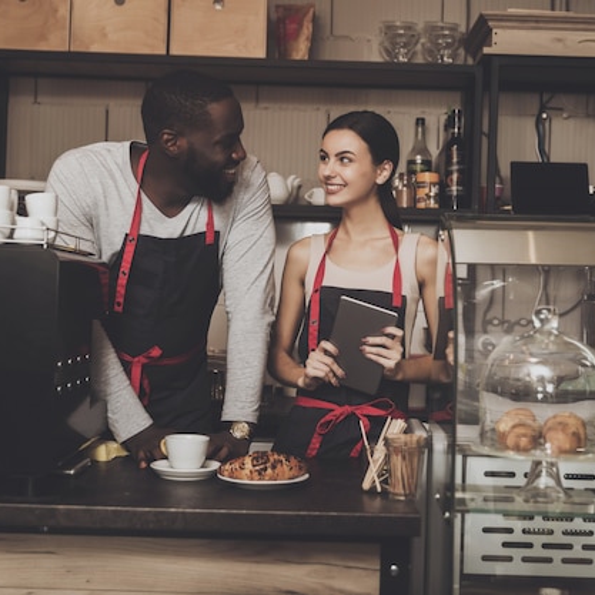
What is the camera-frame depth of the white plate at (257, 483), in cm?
143.5
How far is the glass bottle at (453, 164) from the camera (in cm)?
331.8
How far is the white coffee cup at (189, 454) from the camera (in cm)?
151.2
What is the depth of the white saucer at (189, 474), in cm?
150.0
